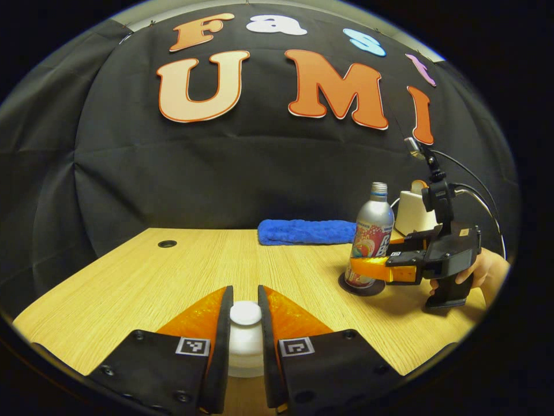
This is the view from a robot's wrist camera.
Input: Pixel x=201, y=344 — depth?
A. 0.111m B. 0.032m C. 0.060m D. 0.017m
Output: C.
Input: Camera-to-pixel x=113, y=181 range?
A. 0.833m B. 0.425m
Output: B.
Input: How far from the camera would you say pixel x=209, y=185 is?
A. 0.747m B. 0.256m C. 0.365m D. 0.523m
Output: D.
Input: closer to camera: pixel x=302, y=300 or pixel x=358, y=166?
A. pixel x=302, y=300 B. pixel x=358, y=166
Output: A.
Input: How far from the camera would you say pixel x=199, y=125 is?
A. 0.455m B. 0.961m
Output: A.
Input: Range to pixel x=321, y=90?
A. 0.304m B. 0.451m
Output: B.
